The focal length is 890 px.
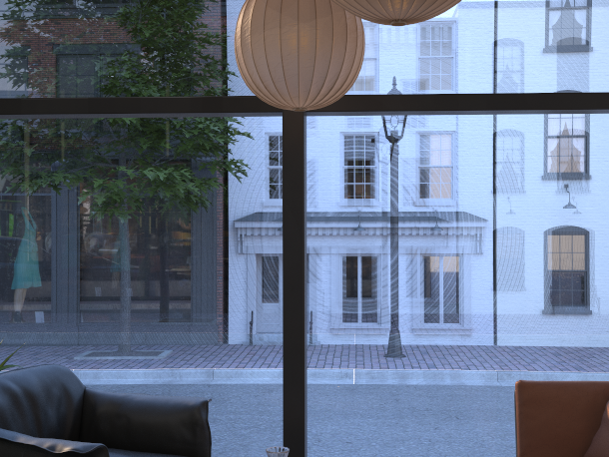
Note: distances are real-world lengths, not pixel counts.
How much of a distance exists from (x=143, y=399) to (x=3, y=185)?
1.29 meters

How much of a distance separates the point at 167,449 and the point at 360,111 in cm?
175

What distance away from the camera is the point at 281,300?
426 centimetres

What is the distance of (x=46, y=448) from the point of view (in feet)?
10.2

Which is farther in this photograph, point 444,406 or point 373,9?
point 444,406

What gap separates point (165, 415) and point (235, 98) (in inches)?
58.1

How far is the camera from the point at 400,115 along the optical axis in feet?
13.9

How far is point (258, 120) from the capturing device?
4.27 meters

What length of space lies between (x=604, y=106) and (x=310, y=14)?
173cm

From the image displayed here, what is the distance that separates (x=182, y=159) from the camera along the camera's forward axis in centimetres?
429

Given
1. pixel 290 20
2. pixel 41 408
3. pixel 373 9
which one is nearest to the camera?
pixel 373 9

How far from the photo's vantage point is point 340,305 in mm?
4242

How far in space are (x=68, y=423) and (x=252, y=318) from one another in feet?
3.16

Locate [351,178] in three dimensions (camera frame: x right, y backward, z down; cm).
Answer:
(23, -424, -24)

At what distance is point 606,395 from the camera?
384 centimetres

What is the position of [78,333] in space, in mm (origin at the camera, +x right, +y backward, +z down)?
(-1101, -4316, 513)

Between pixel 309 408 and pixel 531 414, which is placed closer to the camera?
pixel 531 414

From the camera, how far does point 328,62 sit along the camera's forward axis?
2.98 m

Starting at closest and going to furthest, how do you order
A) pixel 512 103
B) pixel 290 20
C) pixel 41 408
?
pixel 290 20
pixel 41 408
pixel 512 103

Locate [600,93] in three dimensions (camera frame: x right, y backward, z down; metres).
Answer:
(1.35, -4.02, -0.62)

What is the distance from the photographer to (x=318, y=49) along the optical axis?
296 centimetres

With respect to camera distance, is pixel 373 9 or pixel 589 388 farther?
pixel 589 388

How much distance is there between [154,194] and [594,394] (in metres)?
2.23
